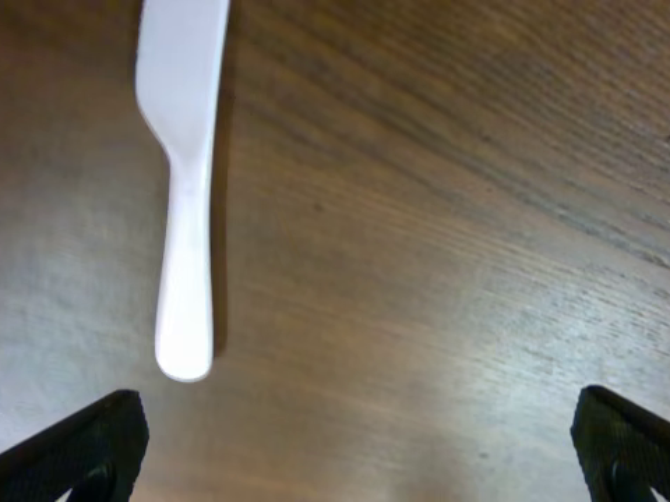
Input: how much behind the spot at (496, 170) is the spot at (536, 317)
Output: 29 millimeters
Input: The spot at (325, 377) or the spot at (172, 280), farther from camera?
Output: the spot at (325, 377)
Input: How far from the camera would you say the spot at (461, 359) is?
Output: 178 millimeters
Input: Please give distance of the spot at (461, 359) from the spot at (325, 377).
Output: 56 millimeters
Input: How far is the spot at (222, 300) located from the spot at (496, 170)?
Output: 105 millimeters
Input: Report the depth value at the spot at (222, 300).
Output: 169 millimeters
